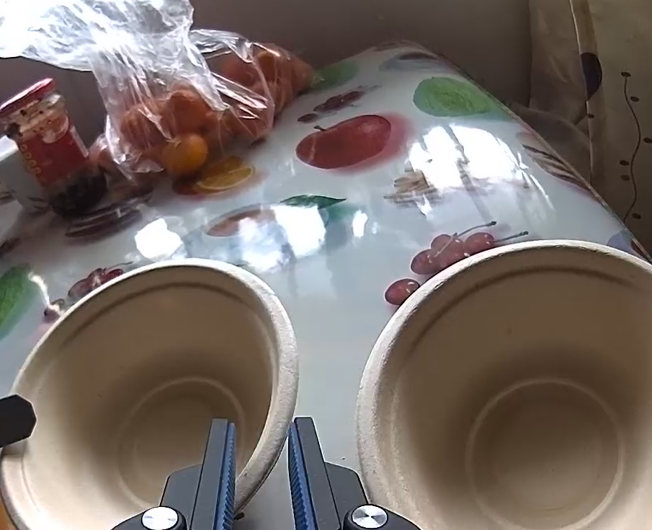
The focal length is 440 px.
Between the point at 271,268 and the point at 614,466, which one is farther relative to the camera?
the point at 271,268

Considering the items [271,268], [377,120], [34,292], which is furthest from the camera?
[377,120]

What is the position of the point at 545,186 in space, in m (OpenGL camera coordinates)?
(0.139, 0.052, -0.253)

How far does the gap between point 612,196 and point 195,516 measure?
43.5 centimetres

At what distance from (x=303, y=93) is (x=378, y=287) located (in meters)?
0.319

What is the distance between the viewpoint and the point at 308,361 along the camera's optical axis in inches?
8.18

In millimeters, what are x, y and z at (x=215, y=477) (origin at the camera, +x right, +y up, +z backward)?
(-23, -46, -87)

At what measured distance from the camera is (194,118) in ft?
1.189

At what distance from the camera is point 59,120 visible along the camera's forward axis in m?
0.344

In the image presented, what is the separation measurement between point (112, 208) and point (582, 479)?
408 mm

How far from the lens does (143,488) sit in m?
0.158

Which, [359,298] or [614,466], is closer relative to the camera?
[614,466]

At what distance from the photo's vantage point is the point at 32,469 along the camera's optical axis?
13.0 centimetres

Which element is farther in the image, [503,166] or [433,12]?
[433,12]

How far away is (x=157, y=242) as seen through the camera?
313 mm

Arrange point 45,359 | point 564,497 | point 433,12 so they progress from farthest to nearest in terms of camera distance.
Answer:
point 433,12
point 45,359
point 564,497

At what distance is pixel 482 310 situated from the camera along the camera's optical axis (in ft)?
0.526

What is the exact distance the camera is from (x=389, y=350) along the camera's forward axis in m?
0.142

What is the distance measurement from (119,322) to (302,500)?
13.7 cm

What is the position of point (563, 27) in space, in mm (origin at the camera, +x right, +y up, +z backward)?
(318, 313, -459)

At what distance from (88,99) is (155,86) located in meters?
0.316

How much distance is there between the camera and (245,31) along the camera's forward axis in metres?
0.530

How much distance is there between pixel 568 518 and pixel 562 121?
0.569m
